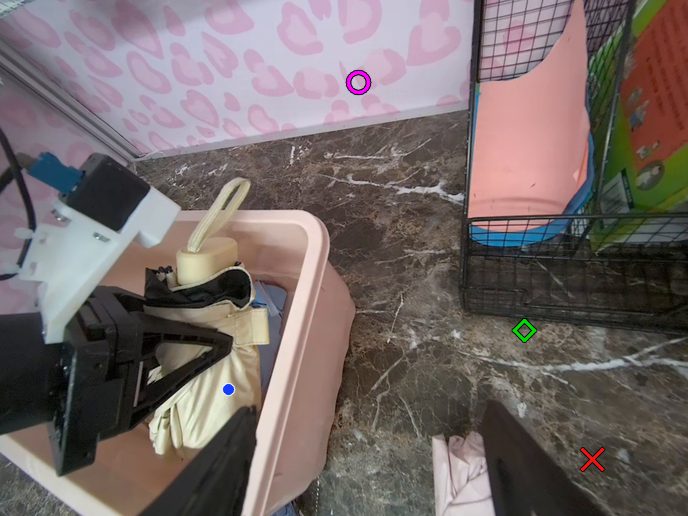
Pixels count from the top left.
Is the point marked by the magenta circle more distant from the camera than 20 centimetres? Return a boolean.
True
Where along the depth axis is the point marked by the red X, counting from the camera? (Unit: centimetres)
Approximately 21.4 centimetres.
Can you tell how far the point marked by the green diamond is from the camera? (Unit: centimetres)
Approximately 26.5 centimetres.
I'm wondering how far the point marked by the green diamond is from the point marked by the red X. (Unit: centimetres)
Approximately 9.7 centimetres.
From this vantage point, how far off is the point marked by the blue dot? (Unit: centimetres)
Approximately 23.3 centimetres.
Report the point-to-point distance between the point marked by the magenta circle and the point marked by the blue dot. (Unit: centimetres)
Approximately 42.3 centimetres.
